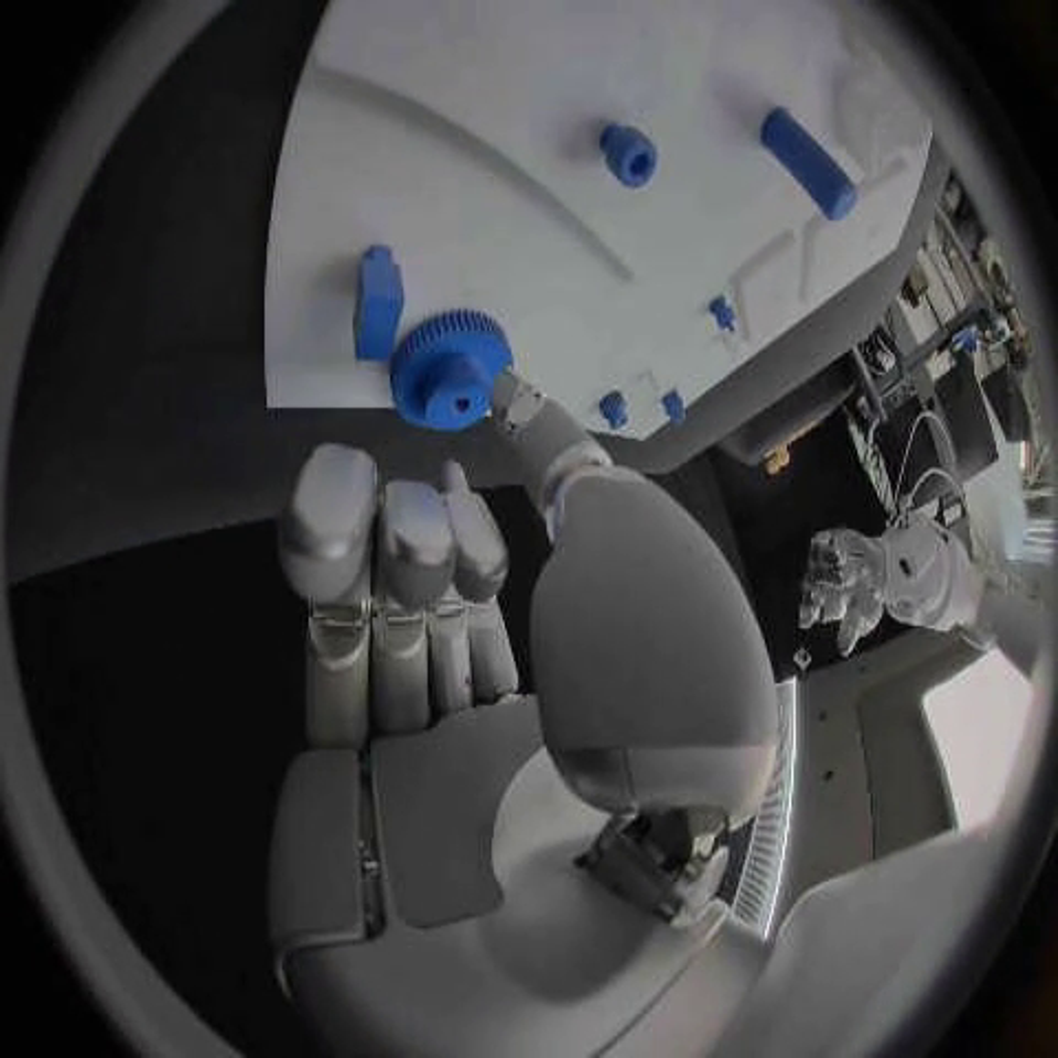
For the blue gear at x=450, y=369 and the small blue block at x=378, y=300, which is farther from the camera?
the blue gear
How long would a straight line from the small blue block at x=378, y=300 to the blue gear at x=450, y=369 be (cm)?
5.0 centimetres
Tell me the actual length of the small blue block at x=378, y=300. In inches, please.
1.2 inches
